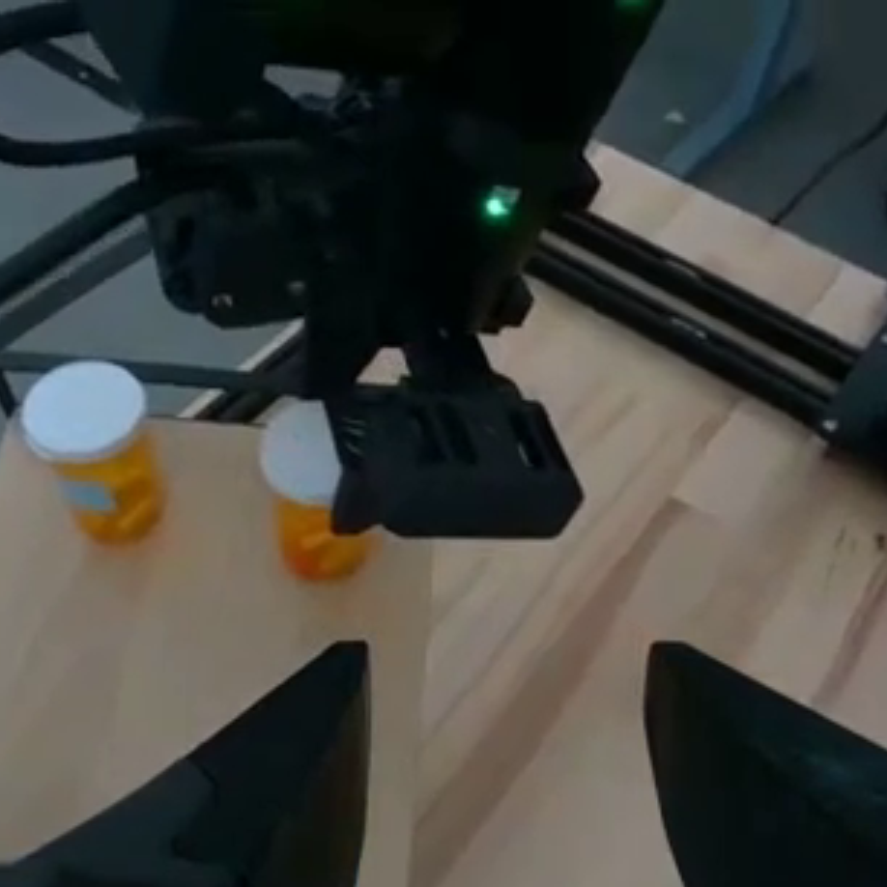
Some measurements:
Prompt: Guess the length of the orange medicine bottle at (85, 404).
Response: 7 centimeters

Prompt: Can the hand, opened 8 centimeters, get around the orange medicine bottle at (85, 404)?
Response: yes

